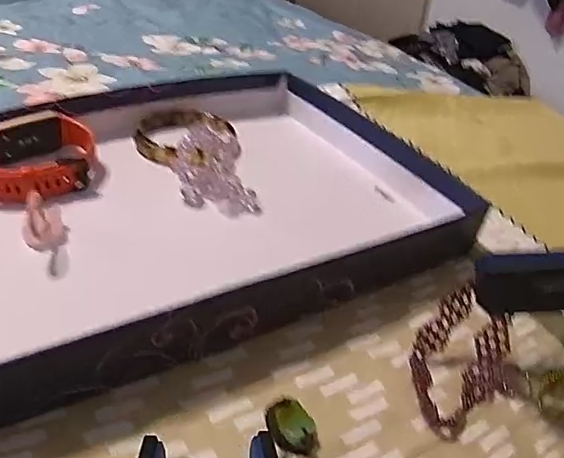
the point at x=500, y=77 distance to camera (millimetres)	1595
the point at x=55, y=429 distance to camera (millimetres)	139
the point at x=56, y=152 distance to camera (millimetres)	275
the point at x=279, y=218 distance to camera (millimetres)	255
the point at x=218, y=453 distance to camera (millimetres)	145
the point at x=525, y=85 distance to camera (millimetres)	1645
